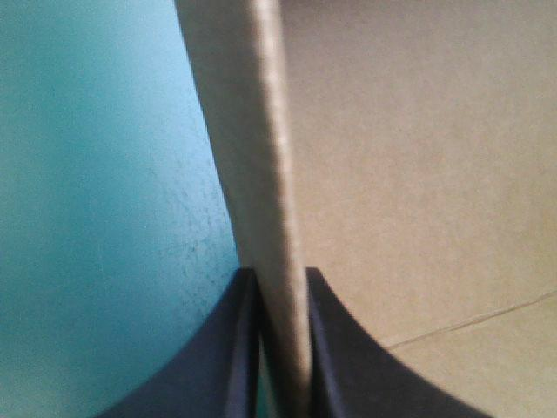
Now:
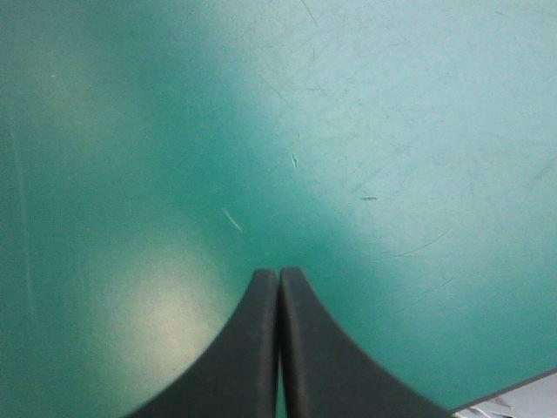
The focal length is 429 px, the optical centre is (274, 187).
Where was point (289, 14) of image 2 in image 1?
out of view
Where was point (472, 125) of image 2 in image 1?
out of view
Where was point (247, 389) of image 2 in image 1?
on the gripper
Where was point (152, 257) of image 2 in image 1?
out of view
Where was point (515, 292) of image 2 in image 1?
out of view
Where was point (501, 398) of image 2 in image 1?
out of view
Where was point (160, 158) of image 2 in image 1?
out of view
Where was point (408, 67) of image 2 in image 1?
out of view
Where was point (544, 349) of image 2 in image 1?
out of view
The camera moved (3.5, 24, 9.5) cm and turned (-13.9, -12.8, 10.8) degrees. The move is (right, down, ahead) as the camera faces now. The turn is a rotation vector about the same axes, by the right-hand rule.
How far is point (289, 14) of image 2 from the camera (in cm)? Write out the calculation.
Match in image 1: out of view, so can't triangulate
Estimated depth ≈ 27.5 cm
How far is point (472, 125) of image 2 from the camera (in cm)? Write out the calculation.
Match in image 1: out of view, so can't triangulate
Estimated depth ≈ 25.5 cm
